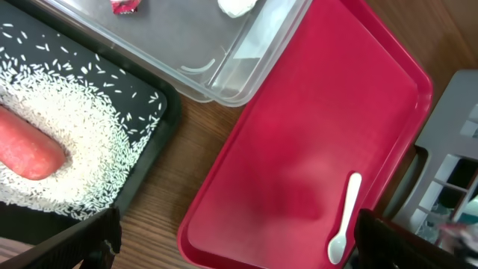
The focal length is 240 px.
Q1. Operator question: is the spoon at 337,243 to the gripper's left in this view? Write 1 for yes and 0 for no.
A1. 0

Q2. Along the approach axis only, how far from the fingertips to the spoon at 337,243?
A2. approx. 21.1 cm

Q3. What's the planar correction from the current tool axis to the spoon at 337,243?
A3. 16.5 cm right, 26.7 cm down

